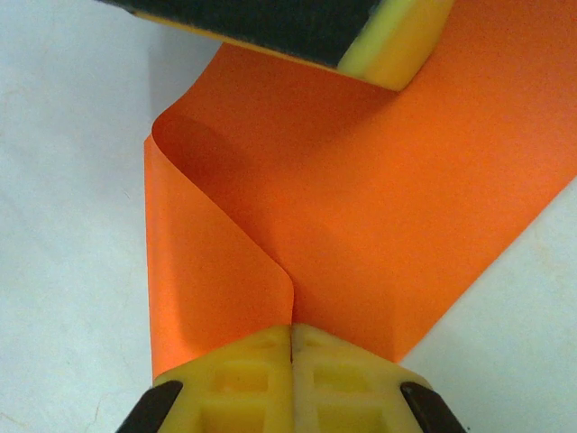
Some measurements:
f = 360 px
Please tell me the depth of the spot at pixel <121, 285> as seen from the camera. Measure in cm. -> 12.3cm
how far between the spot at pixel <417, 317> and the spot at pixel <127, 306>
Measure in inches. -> 3.7in
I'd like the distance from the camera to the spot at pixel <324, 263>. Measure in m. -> 0.094m
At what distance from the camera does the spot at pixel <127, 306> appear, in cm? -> 12.2cm
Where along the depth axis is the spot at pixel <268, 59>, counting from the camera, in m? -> 0.103m
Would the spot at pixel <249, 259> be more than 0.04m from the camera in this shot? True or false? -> true
